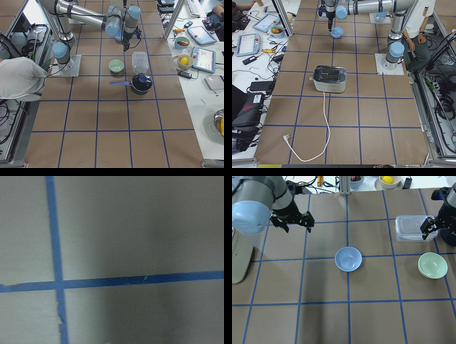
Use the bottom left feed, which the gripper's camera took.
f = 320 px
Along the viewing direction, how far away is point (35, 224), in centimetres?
36.7 cm from the camera.

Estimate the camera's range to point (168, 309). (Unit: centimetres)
Maybe 37.8 cm.

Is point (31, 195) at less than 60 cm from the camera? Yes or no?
yes

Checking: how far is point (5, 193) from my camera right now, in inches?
About 14.3 in from the camera.

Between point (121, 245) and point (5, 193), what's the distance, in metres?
My estimate is 0.144 m.

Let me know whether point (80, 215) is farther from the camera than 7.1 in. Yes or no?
yes

